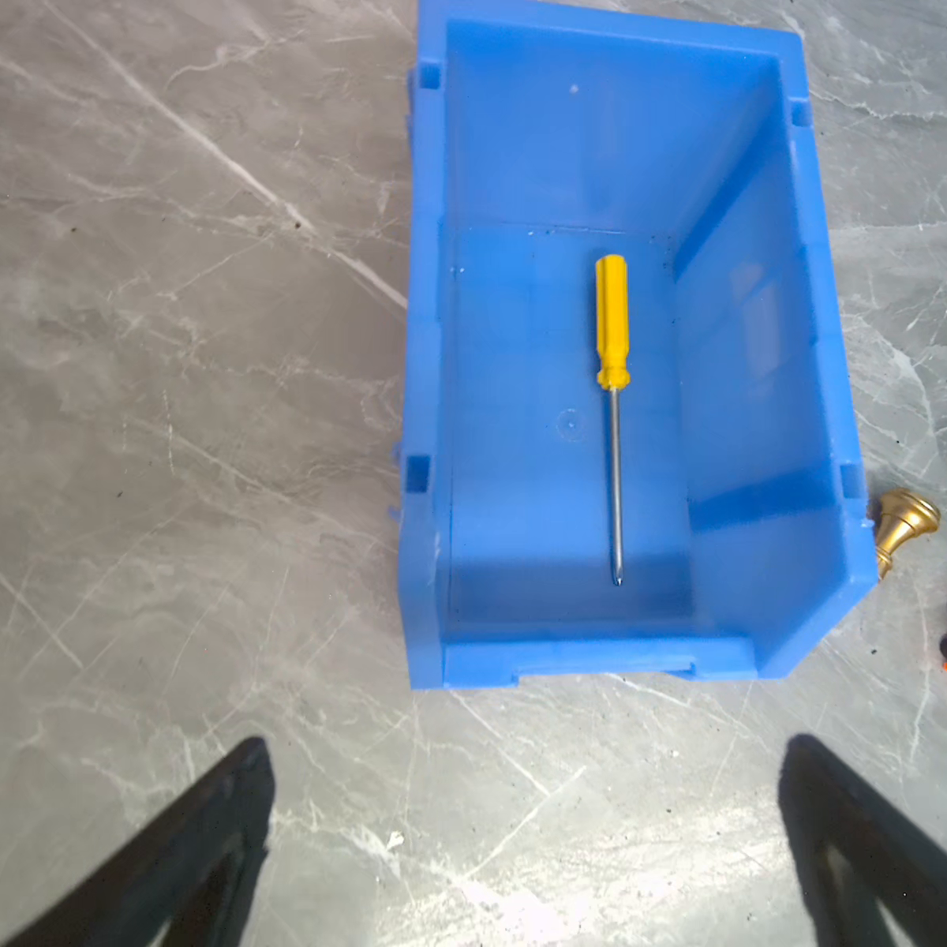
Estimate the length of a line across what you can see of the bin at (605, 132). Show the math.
Real span ≈ 15.1 cm
Opposite edges: (407, 344), (842, 344)
Span in the image = 842 - 407 = 435 px
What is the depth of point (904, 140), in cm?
36.0
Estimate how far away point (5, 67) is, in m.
0.287
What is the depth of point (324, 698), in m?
0.248
